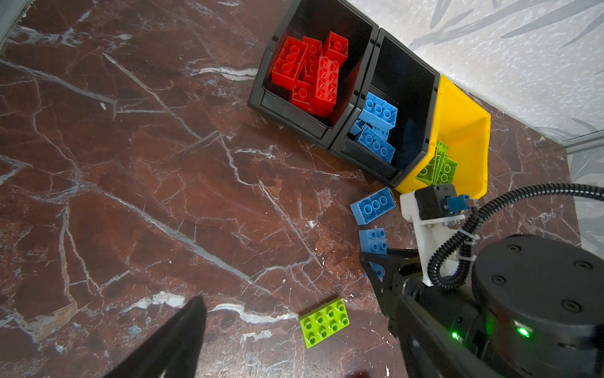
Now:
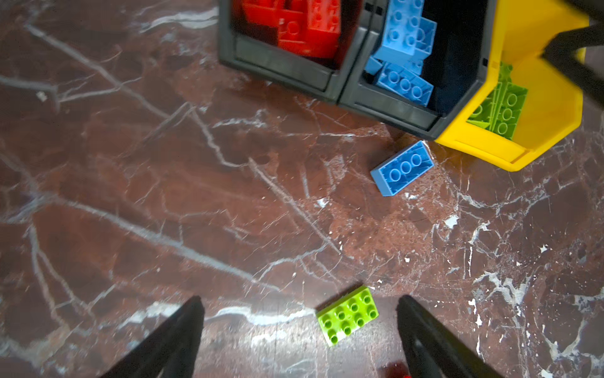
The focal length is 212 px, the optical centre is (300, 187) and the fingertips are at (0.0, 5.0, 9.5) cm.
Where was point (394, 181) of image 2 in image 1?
[367, 213]
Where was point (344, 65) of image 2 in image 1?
[336, 125]
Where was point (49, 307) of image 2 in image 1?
[64, 284]
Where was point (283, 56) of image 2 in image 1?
[295, 110]
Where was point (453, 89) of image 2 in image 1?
[409, 154]
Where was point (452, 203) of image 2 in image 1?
[408, 238]
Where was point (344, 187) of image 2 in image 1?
[329, 214]
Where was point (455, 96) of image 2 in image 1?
[409, 159]
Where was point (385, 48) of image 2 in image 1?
[364, 118]
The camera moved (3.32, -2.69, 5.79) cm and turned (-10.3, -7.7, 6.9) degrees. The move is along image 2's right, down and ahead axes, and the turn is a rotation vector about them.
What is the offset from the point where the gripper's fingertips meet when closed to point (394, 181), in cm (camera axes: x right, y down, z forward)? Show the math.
Same point in image 1: (367, 213)
Lens distortion: small, but non-square pixels can throw off triangulation
Depth ~ 23.3 cm
Right of the camera = (x - centre x) * depth / focal length = (394 - 300) * 23.3 / 212 = 10.3 cm
Down from the camera = (y - centre y) * depth / focal length = (181 - 187) * 23.3 / 212 = -0.7 cm
From the fingertips = (right, down, depth) - fingertips = (10.3, -0.7, 23.3) - (0.0, 5.0, 9.5) = (10.3, -5.7, 13.8) cm
Is that point where the fingertips would close? no
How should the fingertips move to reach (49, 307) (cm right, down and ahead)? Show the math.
Same point in image 1: (64, 284)
Lens distortion: small
Corrected for the turn = (64, 284) rotated by (10.3, 7.7, -6.9) degrees = (140, 253)
Parallax in x = 140 - 49 = 91 px
Pixels from centre = 140 - 300 = -160 px
Depth = (focal length * move right - pixels from centre * move ahead) / parallax = (212 * 3.32 - (-160) * 5.79) / 91 = (703.84 - (-926.4)) / 91 = 1630.24 / 91 = 17.9 cm
Right of the camera ~ -21.3 cm
Down from the camera ~ 9.5 cm
From the fingertips = (right, down, depth) - fingertips = (-21.3, 9.5, 17.9) - (0.0, 5.0, 9.5) = (-21.3, 4.5, 8.4) cm
Is that point where the fingertips would close? no
